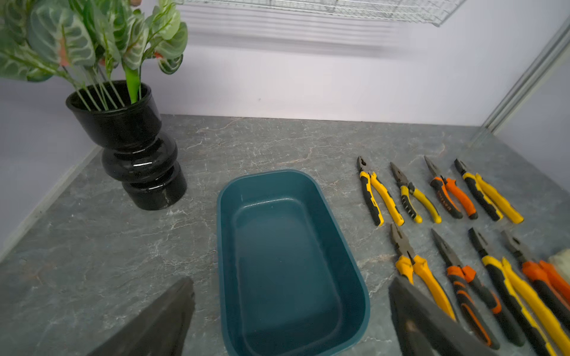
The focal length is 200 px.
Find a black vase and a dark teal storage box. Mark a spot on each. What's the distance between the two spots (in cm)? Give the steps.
Black vase: pixel (139, 161), depth ≈ 30.2 cm
Dark teal storage box: pixel (295, 303), depth ≈ 27.8 cm
Difference in the image plane ≈ 30.0 cm
Depth difference = 30.2 - 27.8 = 2.4 cm
Distance = √(difference in the image plane² + depth difference²) = √(30.0² + 2.4²) = 30.1 cm
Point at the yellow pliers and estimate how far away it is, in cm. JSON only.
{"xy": [410, 263], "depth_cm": 31.4}
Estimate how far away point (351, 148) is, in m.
0.53
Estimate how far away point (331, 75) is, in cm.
55.8
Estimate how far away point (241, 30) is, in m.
0.48
